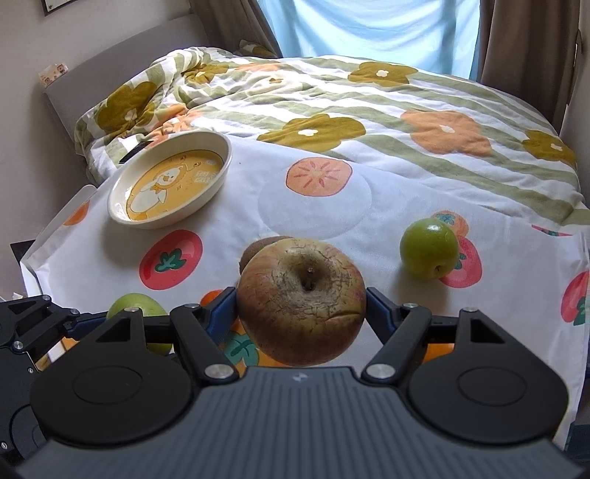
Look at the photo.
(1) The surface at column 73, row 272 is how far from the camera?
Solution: 292 mm
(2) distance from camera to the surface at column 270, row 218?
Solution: 305 mm
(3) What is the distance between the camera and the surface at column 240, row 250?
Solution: 282 mm
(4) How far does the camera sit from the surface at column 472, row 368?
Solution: 51 mm
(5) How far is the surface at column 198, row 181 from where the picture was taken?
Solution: 359 mm
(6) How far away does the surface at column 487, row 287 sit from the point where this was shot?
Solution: 211 mm
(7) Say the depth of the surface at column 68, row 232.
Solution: 343 mm
